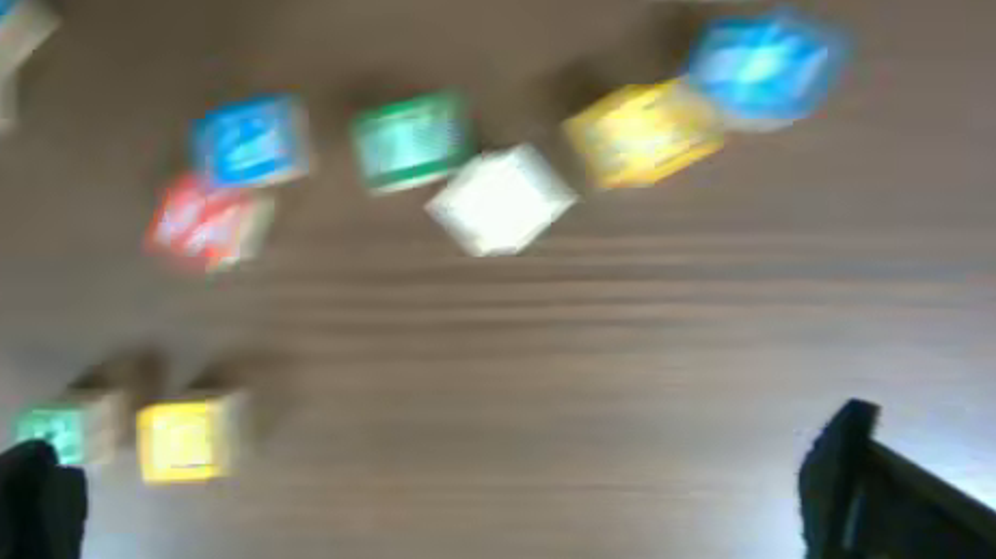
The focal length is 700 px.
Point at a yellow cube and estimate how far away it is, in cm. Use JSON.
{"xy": [644, 132], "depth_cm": 25.2}
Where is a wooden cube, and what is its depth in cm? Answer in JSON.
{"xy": [409, 134], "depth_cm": 26.5}
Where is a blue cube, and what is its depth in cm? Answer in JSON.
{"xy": [765, 59], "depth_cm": 24.5}
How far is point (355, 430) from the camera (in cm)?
29.9
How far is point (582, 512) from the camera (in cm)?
28.4
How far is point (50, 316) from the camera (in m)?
0.32
